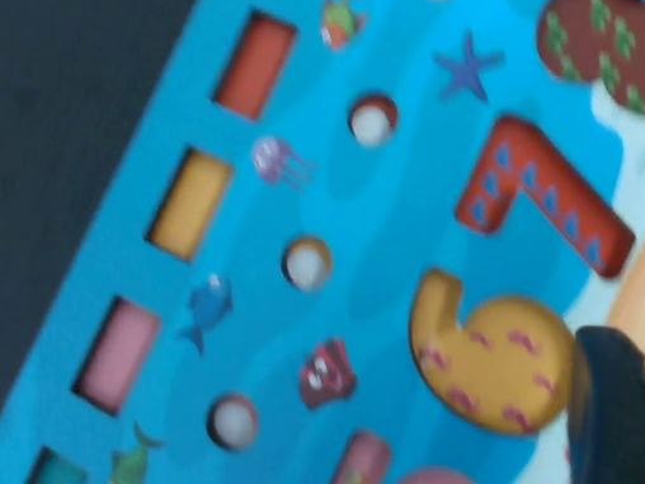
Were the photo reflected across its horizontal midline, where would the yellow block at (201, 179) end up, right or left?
Left.

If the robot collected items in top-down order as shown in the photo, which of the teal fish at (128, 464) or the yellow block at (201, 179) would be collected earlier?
The yellow block.

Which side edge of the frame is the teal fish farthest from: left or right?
Right.

